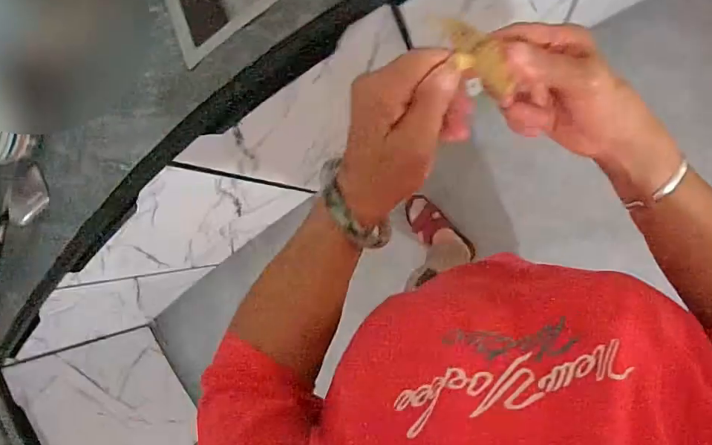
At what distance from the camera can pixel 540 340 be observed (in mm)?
269

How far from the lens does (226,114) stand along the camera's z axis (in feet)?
2.14

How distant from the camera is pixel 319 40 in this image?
2.010 ft

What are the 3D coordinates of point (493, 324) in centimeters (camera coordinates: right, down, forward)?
(9.1, 6.9, 29.6)

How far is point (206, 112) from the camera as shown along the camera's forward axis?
0.65 metres

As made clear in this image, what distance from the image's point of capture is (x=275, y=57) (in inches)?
24.32

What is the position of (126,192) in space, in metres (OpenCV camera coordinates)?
(-0.381, -0.046, 0.680)

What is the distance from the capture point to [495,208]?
4.325ft

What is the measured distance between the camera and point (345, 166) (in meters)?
0.30

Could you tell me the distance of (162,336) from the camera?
162.1 centimetres

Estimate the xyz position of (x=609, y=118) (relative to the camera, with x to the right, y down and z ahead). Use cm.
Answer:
(15.9, -6.9, 25.7)

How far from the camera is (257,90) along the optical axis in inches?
25.15
